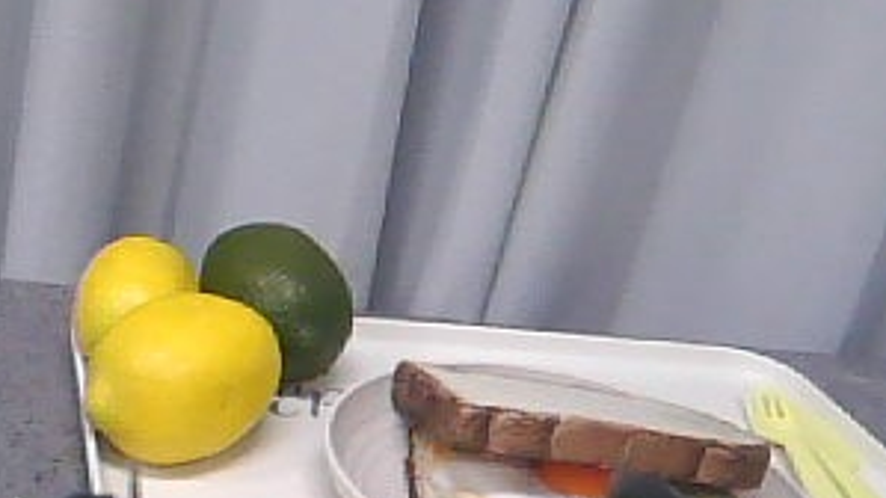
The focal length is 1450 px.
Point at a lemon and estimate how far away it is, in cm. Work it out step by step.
Location: (188, 372)
Endpoints: (113, 445), (249, 309)
Size in the image = √((249 − 113)² + (445 − 309)²) = 192 px
Real size ≈ 7.5 cm
Distance from the camera = focal length × real size ÷ size in the image = 1450 × 7.5 ÷ 192 = 56.6 cm
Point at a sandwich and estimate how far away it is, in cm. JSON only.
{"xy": [517, 452], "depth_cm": 52.9}
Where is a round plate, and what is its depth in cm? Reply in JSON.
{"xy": [365, 440], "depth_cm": 61.3}
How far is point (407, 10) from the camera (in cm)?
70.4
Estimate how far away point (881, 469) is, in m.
0.678
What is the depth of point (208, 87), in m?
0.730
